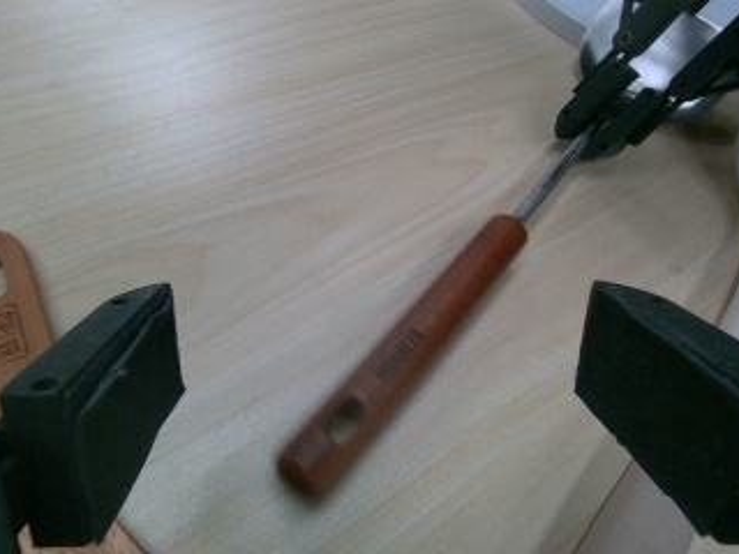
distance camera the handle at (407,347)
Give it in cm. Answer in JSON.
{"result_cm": 16.6}
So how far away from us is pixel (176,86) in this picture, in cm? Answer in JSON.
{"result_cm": 23.1}
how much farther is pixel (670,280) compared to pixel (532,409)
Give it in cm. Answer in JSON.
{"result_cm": 4.7}
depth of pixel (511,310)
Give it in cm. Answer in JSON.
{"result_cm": 19.8}
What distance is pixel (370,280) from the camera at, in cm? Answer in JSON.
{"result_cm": 19.3}
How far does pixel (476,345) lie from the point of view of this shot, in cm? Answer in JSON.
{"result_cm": 18.6}
